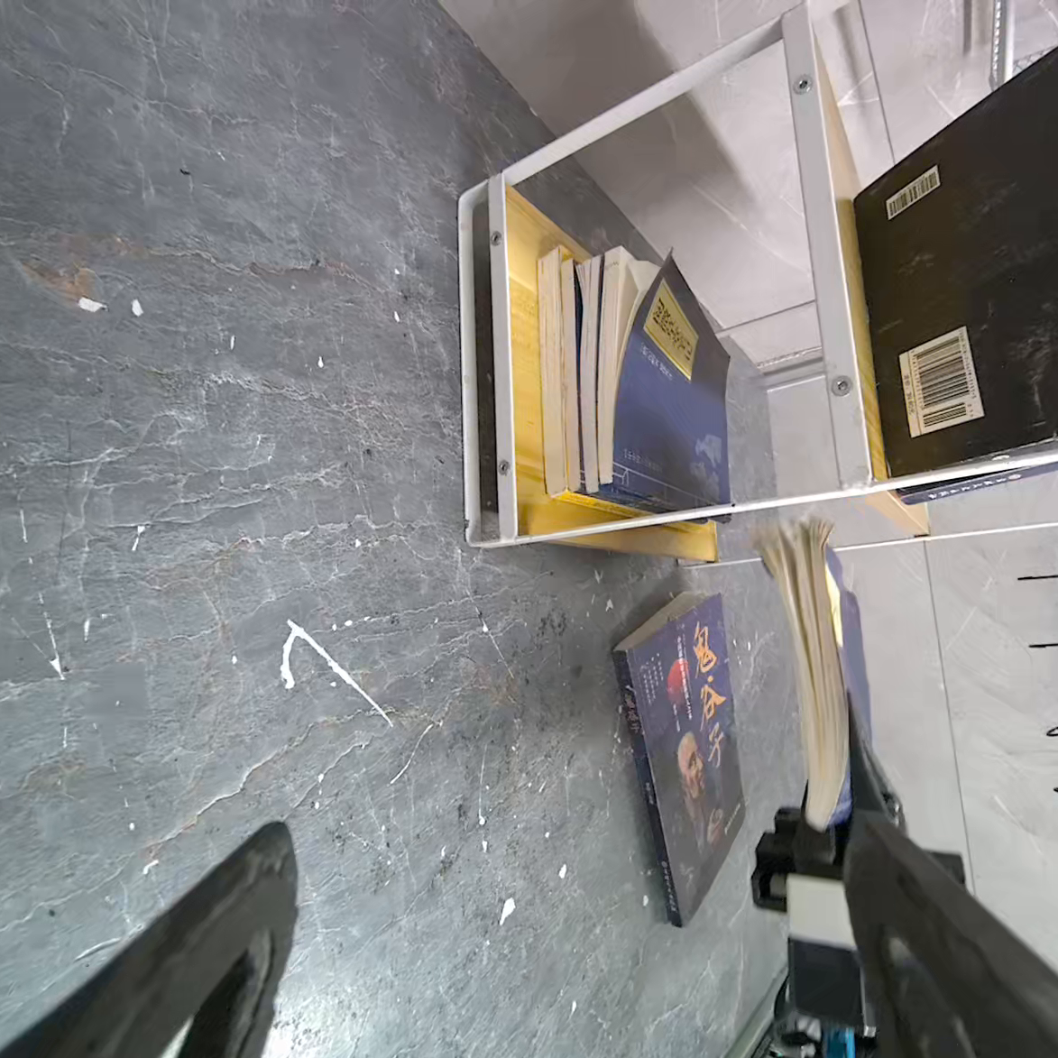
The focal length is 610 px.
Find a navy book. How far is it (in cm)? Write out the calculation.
Location: (669, 422)
Edge pixels: (662, 511), (697, 301)
Size in the image = √((697 − 662)² + (511 − 301)²) = 213 px
Physical size ≈ 13.7 cm
Depth = focal length × physical size ÷ size in the image = 610 × 13.7 ÷ 213 = 39.2 cm
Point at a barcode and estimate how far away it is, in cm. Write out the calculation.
Location: (940, 385)
Edge pixels: (930, 341), (948, 426)
Size in the image = √((948 − 930)² + (426 − 341)²) = 87 px
Physical size ≈ 3.7 cm
Depth = focal length × physical size ÷ size in the image = 610 × 3.7 ÷ 87 = 25.9 cm
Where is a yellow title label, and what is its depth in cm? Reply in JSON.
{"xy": [669, 328], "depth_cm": 38.3}
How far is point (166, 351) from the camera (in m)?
0.225
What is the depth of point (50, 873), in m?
0.179
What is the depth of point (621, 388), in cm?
34.1
